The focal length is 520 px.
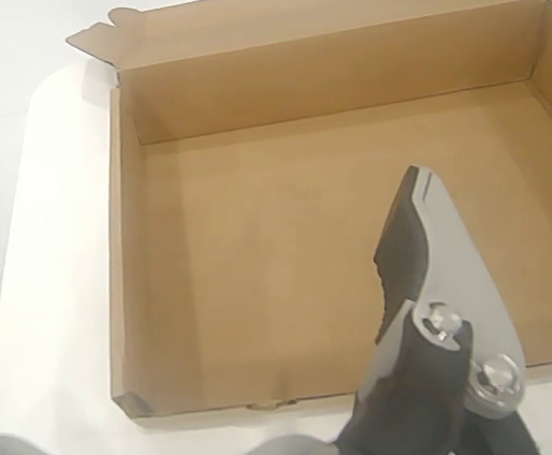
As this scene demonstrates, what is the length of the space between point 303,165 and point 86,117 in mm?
191

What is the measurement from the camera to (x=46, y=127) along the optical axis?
16.25 inches

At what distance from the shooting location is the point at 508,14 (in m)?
0.384

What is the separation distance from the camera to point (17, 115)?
1.400 meters

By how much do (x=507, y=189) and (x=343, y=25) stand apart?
15.6 cm

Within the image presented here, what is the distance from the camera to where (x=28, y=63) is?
1504 millimetres

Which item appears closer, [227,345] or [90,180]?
[227,345]

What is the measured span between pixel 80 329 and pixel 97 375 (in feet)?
0.105

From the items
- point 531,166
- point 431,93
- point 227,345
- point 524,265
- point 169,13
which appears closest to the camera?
point 227,345

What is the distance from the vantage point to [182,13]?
1.876ft

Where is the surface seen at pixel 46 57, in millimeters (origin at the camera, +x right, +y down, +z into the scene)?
(-732, -547, 1517)

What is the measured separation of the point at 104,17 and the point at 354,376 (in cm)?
161.8

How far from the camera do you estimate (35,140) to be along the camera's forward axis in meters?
0.404

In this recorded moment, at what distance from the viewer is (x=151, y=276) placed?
1.127ft

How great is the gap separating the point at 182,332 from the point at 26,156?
0.202m

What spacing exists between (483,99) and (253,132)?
0.172m

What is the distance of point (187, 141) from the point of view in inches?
15.81

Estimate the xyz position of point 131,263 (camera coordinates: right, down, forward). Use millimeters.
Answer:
(-84, 22, 301)

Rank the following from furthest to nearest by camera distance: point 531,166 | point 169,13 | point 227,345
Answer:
point 169,13
point 531,166
point 227,345

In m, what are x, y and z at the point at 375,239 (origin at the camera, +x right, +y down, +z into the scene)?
(0.062, 0.007, 0.357)

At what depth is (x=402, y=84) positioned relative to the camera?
0.407 m

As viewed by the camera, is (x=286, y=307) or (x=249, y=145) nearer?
(x=286, y=307)
